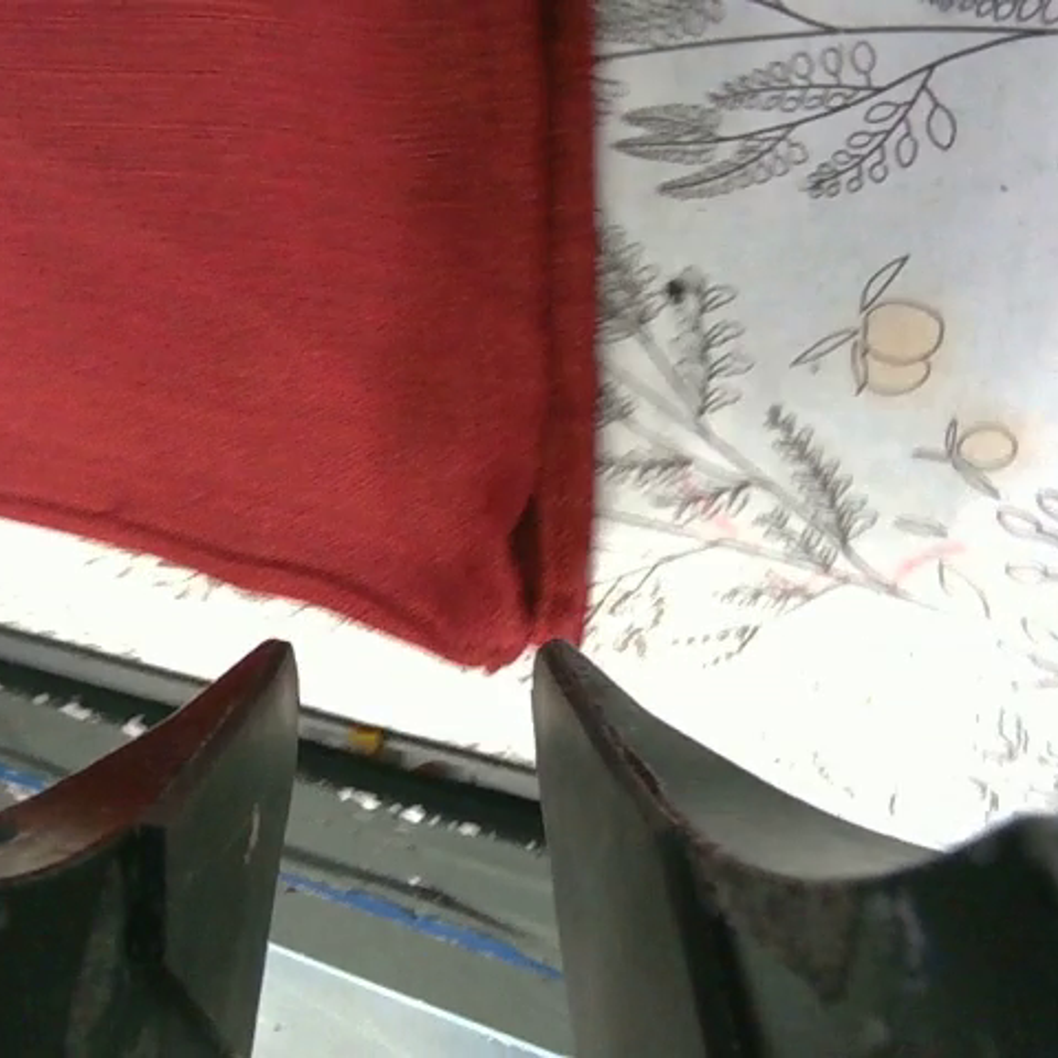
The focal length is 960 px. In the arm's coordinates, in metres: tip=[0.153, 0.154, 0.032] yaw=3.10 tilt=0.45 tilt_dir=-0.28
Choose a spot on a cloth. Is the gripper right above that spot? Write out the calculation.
Cloth: at (120, 270)
Going straight down, the gripper lands at: (491, 530)
Offset right in the picture ~ -0.074 m
Offset up in the picture ~ 0.034 m
Picture right, in the arm's axes = (cos(yaw), sin(yaw)) = (cos(3.10), sin(3.10)) = (-0.999, 0.042)
Picture up, in the arm's axes = (-sin(yaw), cos(yaw)) = (-0.042, -0.999)
Move = offset right * picture right + offset up * picture up = -0.074 * (-0.999, 0.042) + 0.034 * (-0.042, -0.999) = (0.072, -0.037) m
New position = tip + move = (0.153, 0.154) + (0.072, -0.037) = (0.225, 0.117) m
Distance to move = sqrt(0.072**2 + (-0.037)**2) = 0.081 m
Lined up (within 0.02 m)? 0.081 >= 0.02, so no
